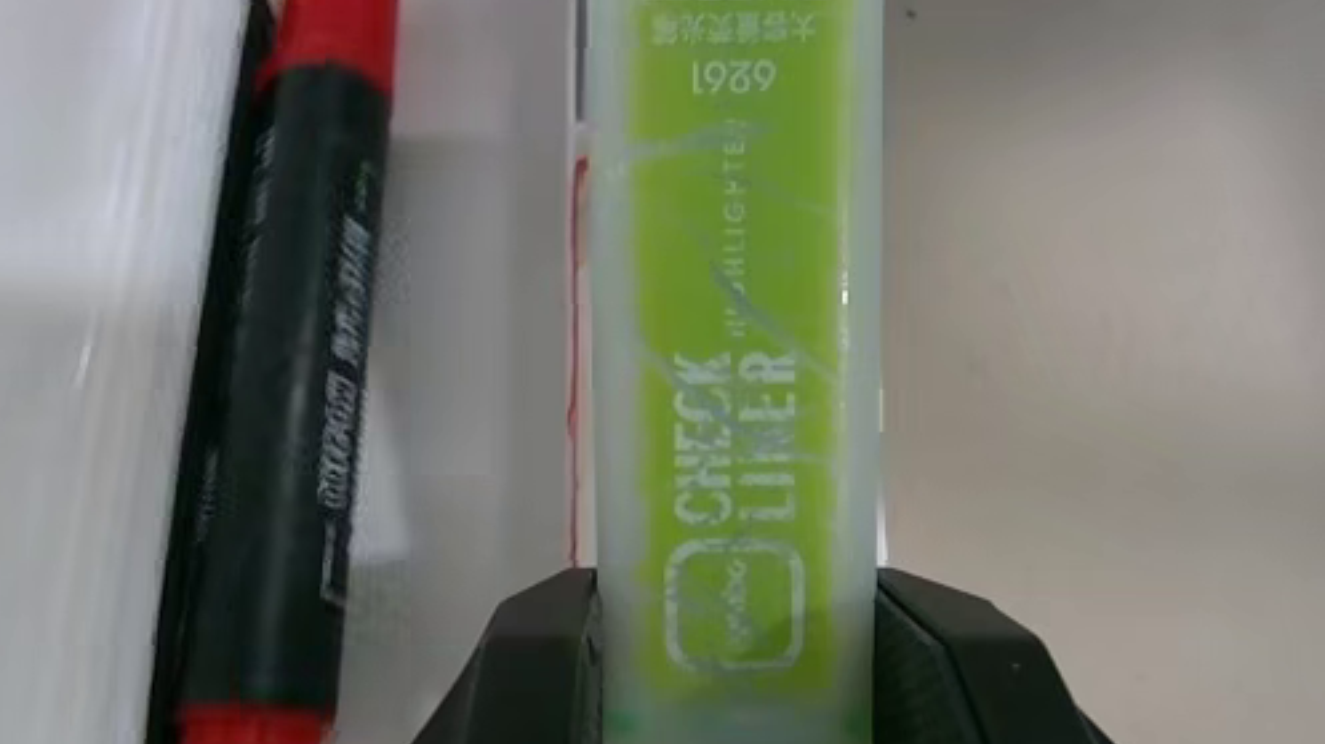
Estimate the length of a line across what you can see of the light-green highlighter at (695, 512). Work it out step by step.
Physical span ≈ 2.4 cm
Opposite edges: (598, 512), (875, 512)
Span in pixels = 875 − 598 = 277 px
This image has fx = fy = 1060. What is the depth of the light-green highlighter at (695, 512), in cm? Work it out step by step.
Distance from the camera = focal length × physical span ÷ span in pixels = 1060 × 2.4 ÷ 277 = 9.2 cm
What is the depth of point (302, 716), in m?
0.12
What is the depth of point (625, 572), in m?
0.09
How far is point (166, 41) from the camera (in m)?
0.14
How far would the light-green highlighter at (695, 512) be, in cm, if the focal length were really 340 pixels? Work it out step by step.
Distance from the camera = focal length × physical span ÷ span in pixels = 340 × 2.4 ÷ 277 = 2.9 cm
